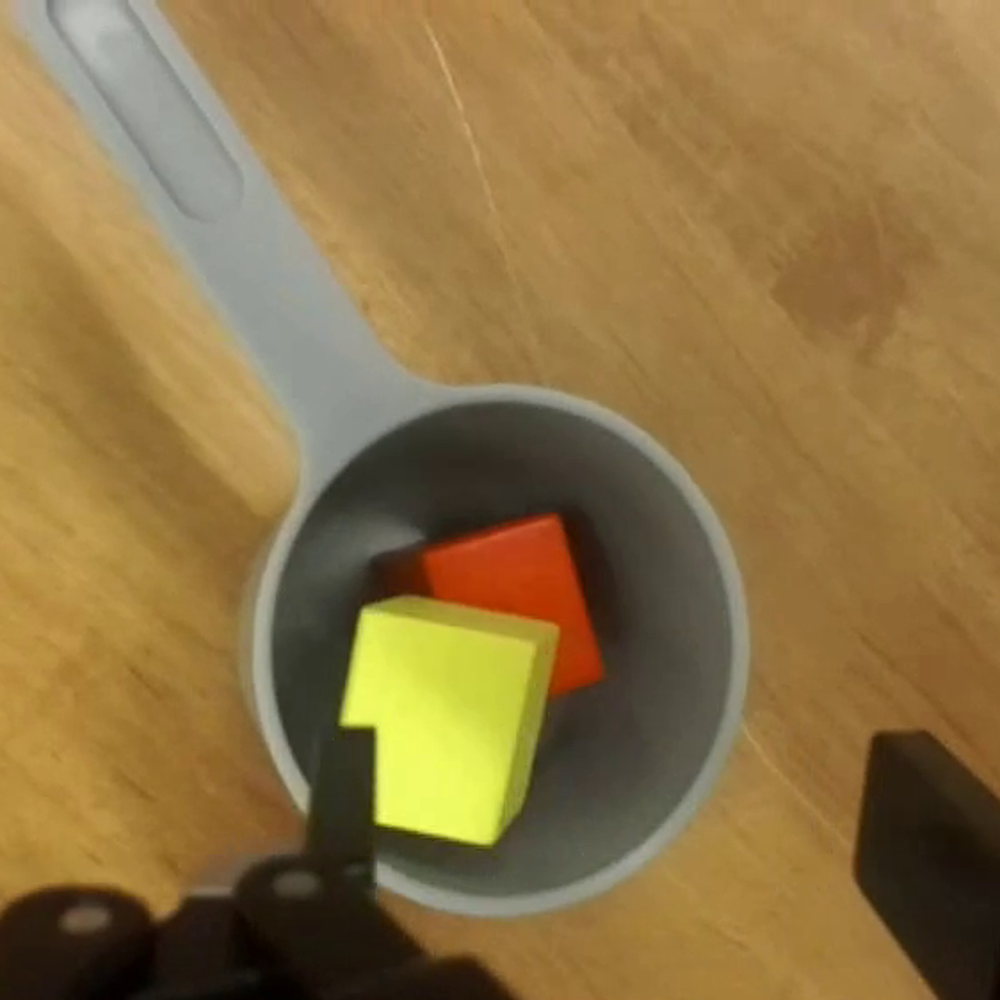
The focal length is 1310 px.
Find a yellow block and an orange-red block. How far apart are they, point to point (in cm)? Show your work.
Yellow block: pixel (452, 661), depth ≈ 22.0 cm
Orange-red block: pixel (499, 572), depth ≈ 23.9 cm
Offset across the image ≈ 1.9 cm
Depth offset = 23.9 - 22.0 = 1.9 cm
Total distance = sqrt(offset across the image^2 + depth offset^2) = sqrt(1.9^2 + 1.9^2) = 2.7 cm
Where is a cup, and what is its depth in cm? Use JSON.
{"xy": [436, 459], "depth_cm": 23.9}
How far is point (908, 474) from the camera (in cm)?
29.9
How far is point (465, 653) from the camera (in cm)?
22.0
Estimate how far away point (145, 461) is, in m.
0.253
